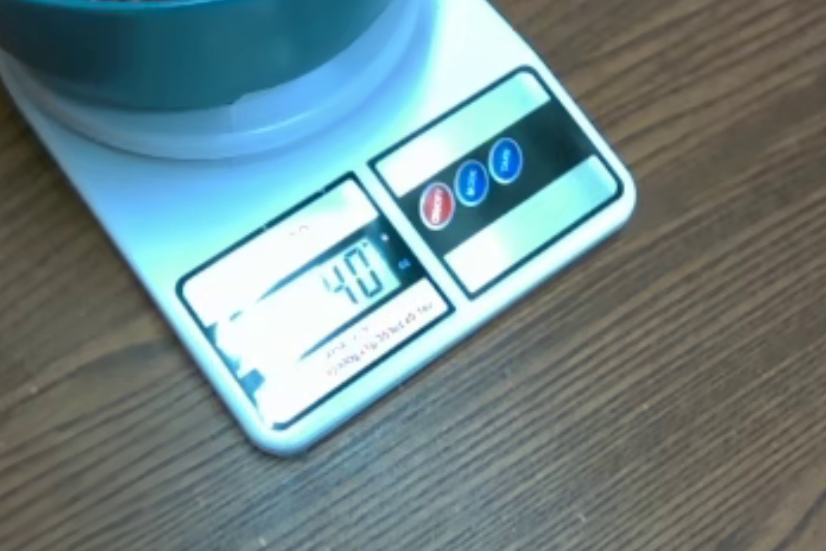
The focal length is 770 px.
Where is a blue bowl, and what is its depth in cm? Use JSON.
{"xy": [153, 53], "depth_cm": 18.3}
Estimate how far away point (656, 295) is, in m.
0.261
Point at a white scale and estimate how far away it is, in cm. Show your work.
Position in the image: (338, 214)
Opposite edges: (132, 263), (492, 8)
Apparent size = √((492 - 132)² + (263 - 8)²) = 441 px
True size ≈ 15.1 cm
Distance = focal length × true size / apparent size = 770 × 15.1 / 441 = 26.4 cm
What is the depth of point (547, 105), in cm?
25.8
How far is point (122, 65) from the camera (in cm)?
18.9
